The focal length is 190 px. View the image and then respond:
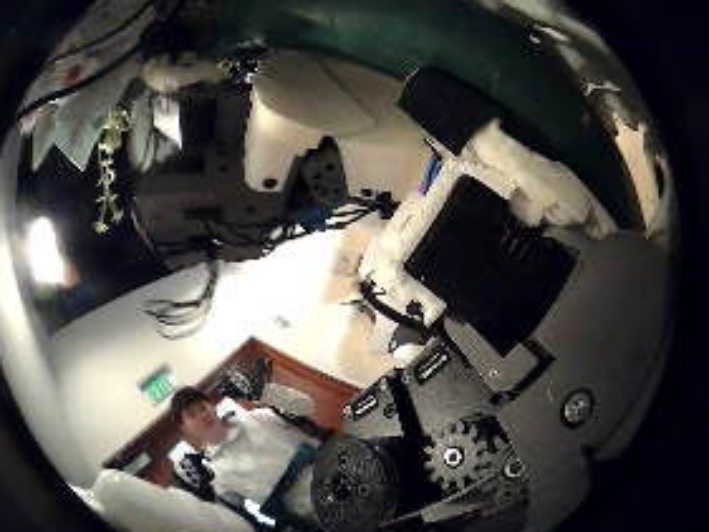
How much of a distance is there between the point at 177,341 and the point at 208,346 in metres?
0.305

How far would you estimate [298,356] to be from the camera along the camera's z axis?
1.584 meters

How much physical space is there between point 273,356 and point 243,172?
5.808 feet

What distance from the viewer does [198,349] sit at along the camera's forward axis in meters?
1.249

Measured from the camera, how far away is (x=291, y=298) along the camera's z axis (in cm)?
206.0

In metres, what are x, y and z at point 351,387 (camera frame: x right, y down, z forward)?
(0.000, 1.008, 1.437)

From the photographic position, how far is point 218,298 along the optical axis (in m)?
1.798

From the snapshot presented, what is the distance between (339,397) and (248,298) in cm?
140.5

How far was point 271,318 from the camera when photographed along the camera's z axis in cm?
182.5

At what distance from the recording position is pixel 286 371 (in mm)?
1429

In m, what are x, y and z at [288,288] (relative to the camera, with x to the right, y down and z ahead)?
(-0.764, 0.274, 2.143)

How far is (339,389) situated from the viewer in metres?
1.410

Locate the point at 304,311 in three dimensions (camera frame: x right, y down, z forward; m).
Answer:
(-0.535, 0.496, 1.980)

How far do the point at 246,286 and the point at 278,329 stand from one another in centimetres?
74.3

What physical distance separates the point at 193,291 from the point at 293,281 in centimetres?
125.4

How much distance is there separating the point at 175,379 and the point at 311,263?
193.0 centimetres

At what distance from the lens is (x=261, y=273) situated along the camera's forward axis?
7.351 feet

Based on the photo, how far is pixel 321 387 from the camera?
141.8 cm
